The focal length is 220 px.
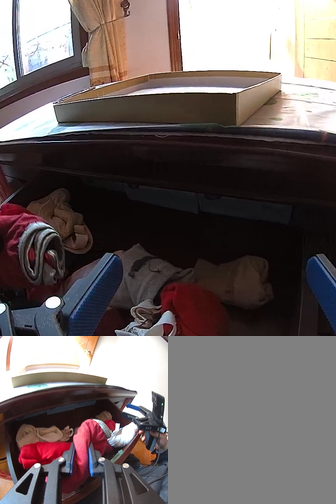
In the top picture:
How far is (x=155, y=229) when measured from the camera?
0.300 meters

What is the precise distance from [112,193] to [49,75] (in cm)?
131.2

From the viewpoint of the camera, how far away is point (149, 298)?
0.170 meters

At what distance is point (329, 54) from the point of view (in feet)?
2.556

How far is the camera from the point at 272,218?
262 mm

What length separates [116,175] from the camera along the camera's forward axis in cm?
22.7

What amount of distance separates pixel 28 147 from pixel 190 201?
25.6cm

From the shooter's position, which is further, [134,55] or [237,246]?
[134,55]

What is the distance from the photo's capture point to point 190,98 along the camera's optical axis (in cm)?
17.9

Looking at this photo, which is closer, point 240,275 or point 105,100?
point 240,275

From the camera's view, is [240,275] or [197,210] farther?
[197,210]

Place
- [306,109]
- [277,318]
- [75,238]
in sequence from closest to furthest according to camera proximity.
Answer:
[277,318], [306,109], [75,238]

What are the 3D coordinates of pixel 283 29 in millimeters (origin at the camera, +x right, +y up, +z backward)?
(755, 1035, -1229)

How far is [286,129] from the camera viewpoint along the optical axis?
146 millimetres

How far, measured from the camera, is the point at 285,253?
0.218 m

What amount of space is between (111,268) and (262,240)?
0.692 ft

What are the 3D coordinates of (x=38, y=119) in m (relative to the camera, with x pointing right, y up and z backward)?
(-0.292, 0.112, -0.425)

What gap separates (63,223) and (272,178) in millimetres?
251

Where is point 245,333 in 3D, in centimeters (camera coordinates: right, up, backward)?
(6.2, -14.9, -15.0)

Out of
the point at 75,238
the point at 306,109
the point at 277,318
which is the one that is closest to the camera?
the point at 277,318

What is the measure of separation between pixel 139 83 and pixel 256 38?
7.656 feet

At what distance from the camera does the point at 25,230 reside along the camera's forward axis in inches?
5.74

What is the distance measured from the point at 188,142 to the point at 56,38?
157.5cm
